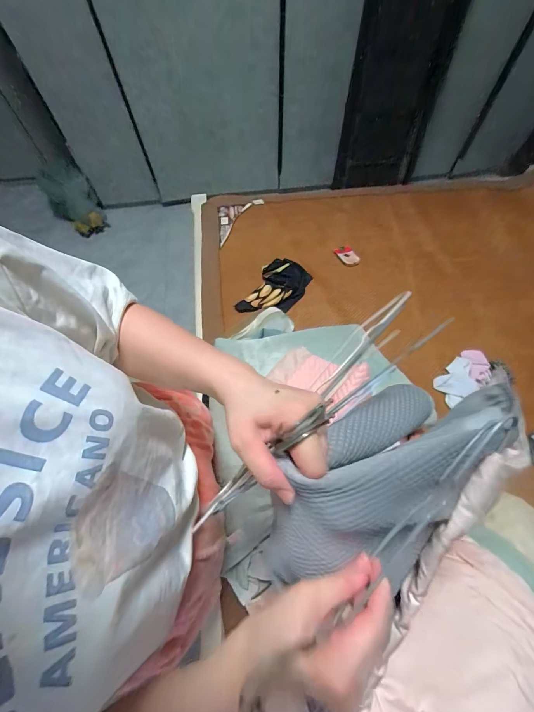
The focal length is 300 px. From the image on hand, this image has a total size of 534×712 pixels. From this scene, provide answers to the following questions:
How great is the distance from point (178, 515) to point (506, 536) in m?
0.684

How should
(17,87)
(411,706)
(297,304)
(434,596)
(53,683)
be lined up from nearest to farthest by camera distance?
(53,683) < (411,706) < (434,596) < (297,304) < (17,87)

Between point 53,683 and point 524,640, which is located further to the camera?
point 524,640

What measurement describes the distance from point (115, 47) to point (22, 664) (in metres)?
2.176

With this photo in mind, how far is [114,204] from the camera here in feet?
6.761

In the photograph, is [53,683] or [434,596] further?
[434,596]

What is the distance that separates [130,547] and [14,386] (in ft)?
0.489

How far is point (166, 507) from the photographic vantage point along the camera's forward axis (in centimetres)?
29.3

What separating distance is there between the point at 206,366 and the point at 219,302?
43.33 inches

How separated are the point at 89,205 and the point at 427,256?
206.9 cm

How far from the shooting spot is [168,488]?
310 millimetres

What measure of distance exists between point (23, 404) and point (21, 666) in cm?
14.0

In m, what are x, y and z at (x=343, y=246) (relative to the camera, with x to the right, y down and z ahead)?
(0.287, -0.409, 1.136)

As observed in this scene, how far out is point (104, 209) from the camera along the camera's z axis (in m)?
2.028

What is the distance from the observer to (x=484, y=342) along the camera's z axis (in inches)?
37.89

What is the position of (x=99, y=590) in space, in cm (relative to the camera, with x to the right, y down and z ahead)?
(-11.4, 15.9, 20.6)

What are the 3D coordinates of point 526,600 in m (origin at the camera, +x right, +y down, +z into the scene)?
(0.436, 0.411, 0.509)

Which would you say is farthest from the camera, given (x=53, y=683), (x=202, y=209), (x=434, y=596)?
(x=202, y=209)

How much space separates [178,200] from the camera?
2005mm

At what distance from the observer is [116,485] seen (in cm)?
24.6

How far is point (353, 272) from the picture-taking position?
1094 mm

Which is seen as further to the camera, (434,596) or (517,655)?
(434,596)

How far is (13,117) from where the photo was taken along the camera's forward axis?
1523 mm
